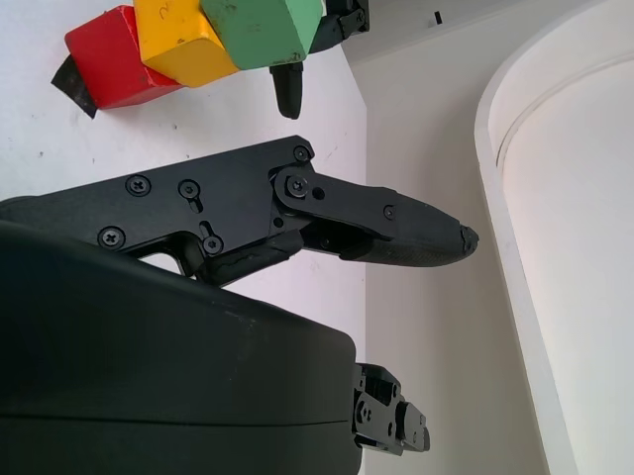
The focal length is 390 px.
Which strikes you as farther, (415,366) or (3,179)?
(415,366)

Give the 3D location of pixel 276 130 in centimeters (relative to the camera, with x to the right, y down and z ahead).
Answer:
(-6.0, -13.5, 48.4)

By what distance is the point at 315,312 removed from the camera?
1.786ft

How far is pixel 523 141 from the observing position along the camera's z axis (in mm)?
739

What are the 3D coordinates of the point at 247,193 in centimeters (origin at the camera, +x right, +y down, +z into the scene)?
(-1.7, -1.0, 8.7)

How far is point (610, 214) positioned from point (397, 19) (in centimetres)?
69.9

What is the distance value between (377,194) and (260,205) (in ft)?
0.110

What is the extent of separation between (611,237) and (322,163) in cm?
47.2

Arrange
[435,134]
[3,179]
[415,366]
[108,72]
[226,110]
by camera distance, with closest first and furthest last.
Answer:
[3,179] → [108,72] → [226,110] → [415,366] → [435,134]

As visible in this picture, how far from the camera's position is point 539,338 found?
0.510 m

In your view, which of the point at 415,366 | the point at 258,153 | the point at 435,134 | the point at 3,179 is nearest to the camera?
the point at 258,153

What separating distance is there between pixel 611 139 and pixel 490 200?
25.9cm

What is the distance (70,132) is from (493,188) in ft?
1.877

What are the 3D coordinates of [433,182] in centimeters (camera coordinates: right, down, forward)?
(21.6, -11.1, 77.8)

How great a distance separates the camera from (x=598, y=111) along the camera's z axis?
0.687 meters

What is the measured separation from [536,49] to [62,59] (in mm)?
708

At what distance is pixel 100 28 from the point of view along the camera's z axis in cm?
22.6

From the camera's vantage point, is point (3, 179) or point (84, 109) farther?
point (84, 109)

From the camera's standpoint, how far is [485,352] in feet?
2.052

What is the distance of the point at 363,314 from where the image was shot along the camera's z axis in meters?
0.741

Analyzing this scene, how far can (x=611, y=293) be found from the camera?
58.4 centimetres

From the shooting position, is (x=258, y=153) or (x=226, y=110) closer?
(x=258, y=153)

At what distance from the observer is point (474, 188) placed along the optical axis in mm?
731
